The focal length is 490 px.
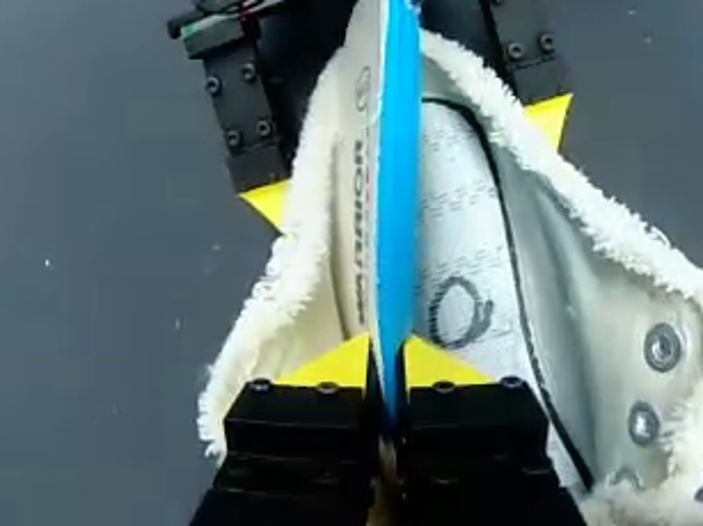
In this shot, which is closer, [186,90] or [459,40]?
[459,40]

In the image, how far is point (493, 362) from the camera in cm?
15.3

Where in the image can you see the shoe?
(569, 289)

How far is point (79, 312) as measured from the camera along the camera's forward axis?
216 mm

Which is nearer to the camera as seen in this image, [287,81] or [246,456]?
[246,456]

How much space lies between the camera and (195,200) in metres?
0.206

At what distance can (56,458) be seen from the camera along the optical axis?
212 millimetres

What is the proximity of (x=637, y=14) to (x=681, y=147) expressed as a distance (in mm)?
66

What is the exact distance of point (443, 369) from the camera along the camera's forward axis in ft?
0.329

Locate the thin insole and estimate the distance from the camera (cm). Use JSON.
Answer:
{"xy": [388, 126], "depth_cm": 11.8}

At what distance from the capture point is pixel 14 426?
22.1 centimetres

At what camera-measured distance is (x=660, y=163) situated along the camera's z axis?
6.38 inches

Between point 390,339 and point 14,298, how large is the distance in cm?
23.3

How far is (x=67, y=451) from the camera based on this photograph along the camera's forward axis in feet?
0.689

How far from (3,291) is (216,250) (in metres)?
0.154

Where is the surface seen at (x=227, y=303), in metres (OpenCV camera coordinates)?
(-0.051, 0.018, 0.197)

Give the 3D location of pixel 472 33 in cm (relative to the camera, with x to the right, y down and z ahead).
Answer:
(5.2, -9.8, 18.6)

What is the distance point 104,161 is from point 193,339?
104 mm

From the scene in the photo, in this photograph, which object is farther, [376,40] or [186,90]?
[186,90]
